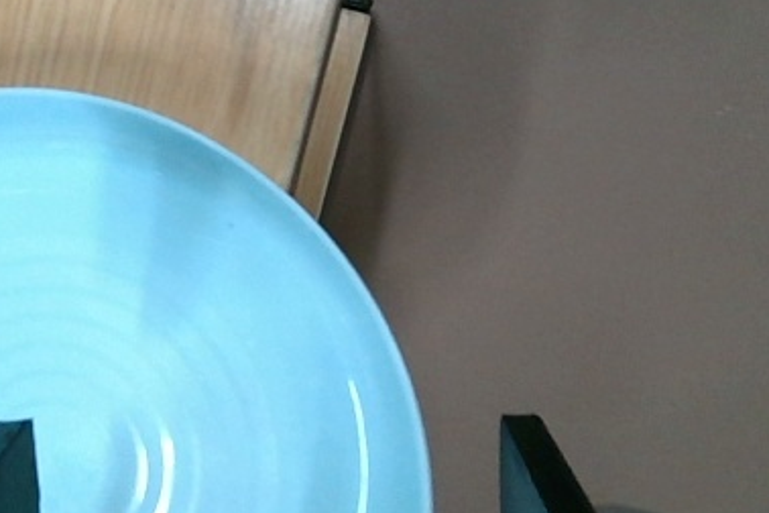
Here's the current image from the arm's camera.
the plate at (51, 257) horizontal offset from tool tip (mm; positive means right) = -53
the plate at (51, 257) forward distance from tips along the tool axis (mm) = 28
